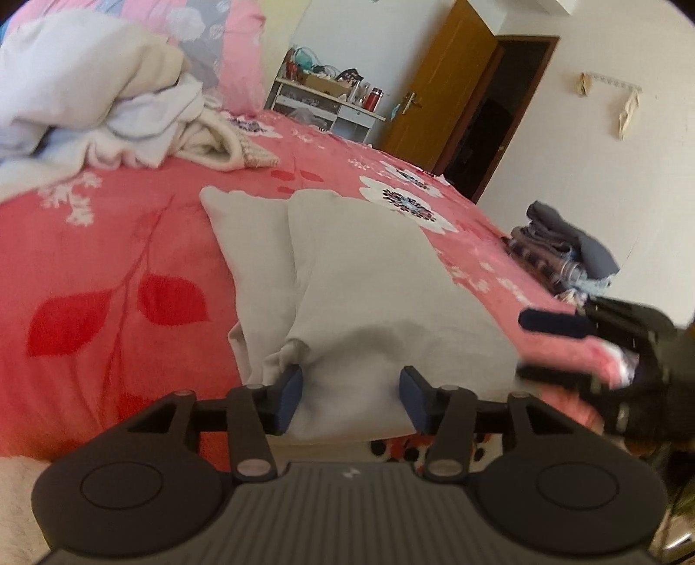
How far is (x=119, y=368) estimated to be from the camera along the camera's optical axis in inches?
4.83

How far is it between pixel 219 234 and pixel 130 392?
14.3cm

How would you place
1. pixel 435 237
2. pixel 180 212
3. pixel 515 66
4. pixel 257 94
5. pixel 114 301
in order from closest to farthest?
pixel 114 301 < pixel 180 212 < pixel 435 237 < pixel 257 94 < pixel 515 66

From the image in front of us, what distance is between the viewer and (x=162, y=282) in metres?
0.179

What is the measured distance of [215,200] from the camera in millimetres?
264

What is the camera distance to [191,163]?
36.8cm

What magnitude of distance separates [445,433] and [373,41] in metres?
2.924

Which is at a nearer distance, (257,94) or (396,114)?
(257,94)

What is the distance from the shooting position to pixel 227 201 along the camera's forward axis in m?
0.267

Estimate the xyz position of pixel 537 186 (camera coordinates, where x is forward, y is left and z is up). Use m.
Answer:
(1.785, -1.229, 0.720)

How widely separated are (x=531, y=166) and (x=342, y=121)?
1.408 m

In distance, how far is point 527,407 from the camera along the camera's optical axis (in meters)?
0.080

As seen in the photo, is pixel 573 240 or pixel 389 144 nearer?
pixel 573 240

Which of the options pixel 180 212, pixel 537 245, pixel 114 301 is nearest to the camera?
pixel 114 301

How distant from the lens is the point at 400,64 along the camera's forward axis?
2.212 metres

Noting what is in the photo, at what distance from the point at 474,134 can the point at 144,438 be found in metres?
3.307

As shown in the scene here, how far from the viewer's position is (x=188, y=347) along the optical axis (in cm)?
15.1

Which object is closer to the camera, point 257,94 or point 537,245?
point 537,245

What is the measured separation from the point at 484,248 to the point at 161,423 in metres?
0.672

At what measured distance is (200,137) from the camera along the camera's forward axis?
0.375 m

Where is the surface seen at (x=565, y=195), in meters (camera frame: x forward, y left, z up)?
(1.577, -1.308, 0.612)

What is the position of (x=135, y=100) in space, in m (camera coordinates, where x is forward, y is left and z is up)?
(0.270, 0.257, 0.234)

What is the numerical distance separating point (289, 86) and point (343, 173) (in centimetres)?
176.8
